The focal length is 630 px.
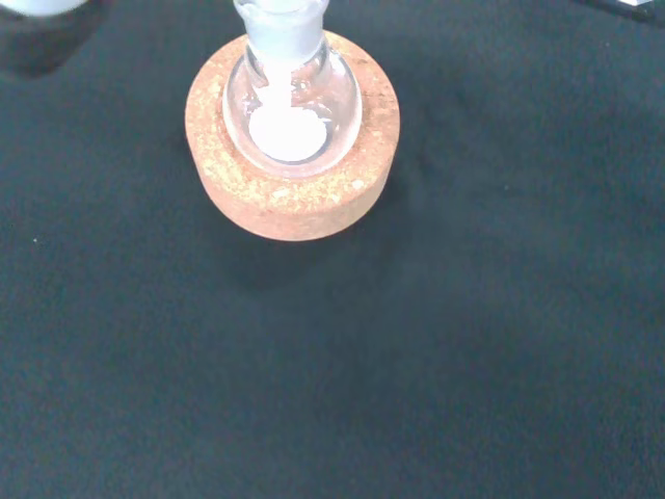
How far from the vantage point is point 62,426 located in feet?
0.718

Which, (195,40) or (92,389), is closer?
(92,389)

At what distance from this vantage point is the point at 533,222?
0.257 m

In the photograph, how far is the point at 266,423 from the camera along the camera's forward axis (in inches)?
8.80

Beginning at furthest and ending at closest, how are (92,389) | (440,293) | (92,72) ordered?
(92,72) > (440,293) > (92,389)

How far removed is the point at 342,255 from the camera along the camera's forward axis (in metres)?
0.247

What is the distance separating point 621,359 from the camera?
240mm

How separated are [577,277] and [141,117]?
0.609 feet

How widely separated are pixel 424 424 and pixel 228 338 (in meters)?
0.077

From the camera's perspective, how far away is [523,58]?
28.4cm

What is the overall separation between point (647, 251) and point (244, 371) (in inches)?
6.52

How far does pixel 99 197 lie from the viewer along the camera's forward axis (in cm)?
24.8

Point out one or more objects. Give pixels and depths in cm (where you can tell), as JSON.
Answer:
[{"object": "flask", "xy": [293, 103], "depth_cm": 21.9}, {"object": "cork ring", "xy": [293, 186]}]

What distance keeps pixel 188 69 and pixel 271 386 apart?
13.8 cm

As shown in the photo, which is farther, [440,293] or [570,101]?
[570,101]

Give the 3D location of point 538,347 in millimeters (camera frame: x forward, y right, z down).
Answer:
(239, 76, 37)

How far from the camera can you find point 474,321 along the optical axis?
0.241 metres

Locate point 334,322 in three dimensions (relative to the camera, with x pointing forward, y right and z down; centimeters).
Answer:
(23.7, -0.1, 2.7)
